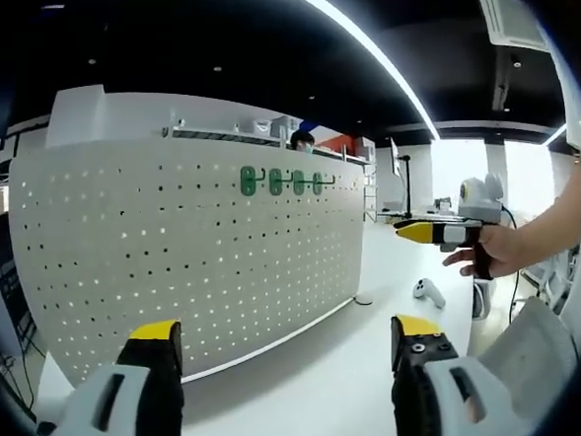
Give the depth of the surface at (x=248, y=282) relative to the camera. In millimetres, please.
Answer:
Roughly 314 mm
Give the depth of the surface at (x=305, y=297) relative to the camera. In millimetres, please.
Answer:
Roughly 410 mm
Give the depth of the surface at (x=286, y=125) relative to the camera. In millimetres, please.
Answer:
Roughly 2931 mm
Give the depth of the surface at (x=458, y=230) relative to the camera. In millimetres, please.
Answer:
Roughly 206 mm
Give the depth of the surface at (x=255, y=184) relative to the camera. In millimetres, please.
Answer:
Roughly 312 mm
